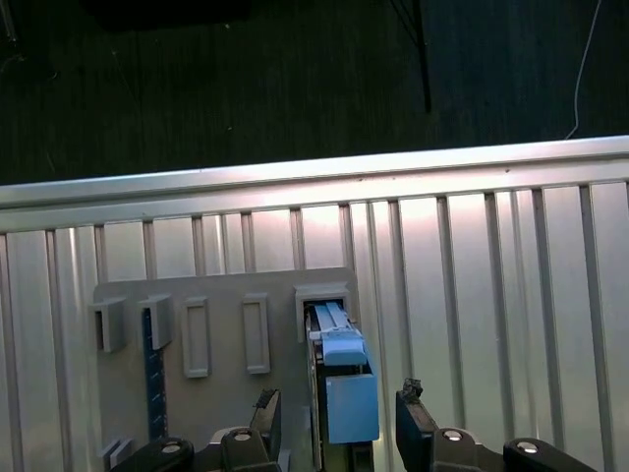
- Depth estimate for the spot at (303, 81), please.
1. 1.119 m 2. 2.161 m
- 1.
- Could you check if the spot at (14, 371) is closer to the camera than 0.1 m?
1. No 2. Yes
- 1.
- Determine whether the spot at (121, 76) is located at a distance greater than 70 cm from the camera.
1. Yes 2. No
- 1.
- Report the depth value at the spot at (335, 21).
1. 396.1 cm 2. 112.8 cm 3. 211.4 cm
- 2.
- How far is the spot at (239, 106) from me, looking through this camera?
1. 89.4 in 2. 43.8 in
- 2.
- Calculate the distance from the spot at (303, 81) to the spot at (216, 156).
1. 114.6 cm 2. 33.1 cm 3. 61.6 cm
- 2.
